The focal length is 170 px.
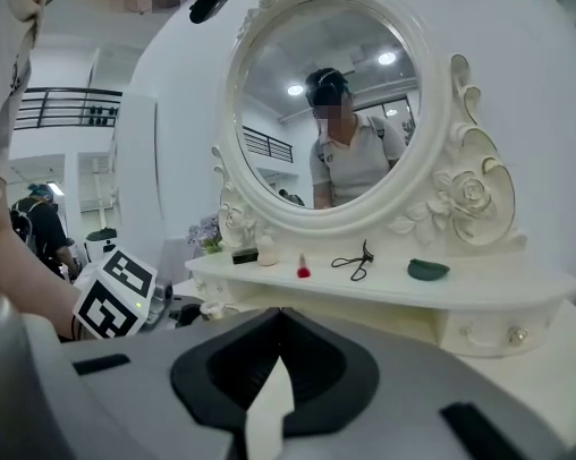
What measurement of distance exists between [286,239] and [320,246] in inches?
3.09

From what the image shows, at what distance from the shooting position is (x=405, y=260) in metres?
0.243

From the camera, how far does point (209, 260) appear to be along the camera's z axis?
44.5 cm

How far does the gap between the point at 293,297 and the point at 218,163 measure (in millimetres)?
419

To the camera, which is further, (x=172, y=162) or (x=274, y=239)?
(x=172, y=162)

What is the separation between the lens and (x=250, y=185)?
0.399 metres

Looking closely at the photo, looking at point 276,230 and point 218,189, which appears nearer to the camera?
point 276,230

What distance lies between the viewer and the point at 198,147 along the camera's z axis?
1.956 feet

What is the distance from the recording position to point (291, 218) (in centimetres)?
34.8

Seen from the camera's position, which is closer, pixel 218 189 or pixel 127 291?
pixel 127 291

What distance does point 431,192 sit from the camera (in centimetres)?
21.9

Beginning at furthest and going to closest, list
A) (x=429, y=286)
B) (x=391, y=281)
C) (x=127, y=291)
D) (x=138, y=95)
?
(x=138, y=95) > (x=391, y=281) > (x=429, y=286) > (x=127, y=291)

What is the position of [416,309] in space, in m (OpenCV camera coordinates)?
(0.220, 0.136, 0.241)

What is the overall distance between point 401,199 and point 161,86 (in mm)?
1505

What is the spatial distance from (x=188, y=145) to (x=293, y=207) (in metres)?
0.621

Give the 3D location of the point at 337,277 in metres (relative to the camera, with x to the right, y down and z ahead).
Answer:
(0.071, 0.068, 0.239)

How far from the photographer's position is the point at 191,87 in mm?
579

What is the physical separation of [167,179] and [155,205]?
211 mm

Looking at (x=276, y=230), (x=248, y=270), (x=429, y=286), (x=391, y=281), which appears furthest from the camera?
(x=276, y=230)

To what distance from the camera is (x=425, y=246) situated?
9.36 inches

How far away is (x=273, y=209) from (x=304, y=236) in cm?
9.0

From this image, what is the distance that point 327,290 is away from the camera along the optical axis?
0.717 ft

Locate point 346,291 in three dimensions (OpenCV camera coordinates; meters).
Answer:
(0.073, 0.077, 0.204)
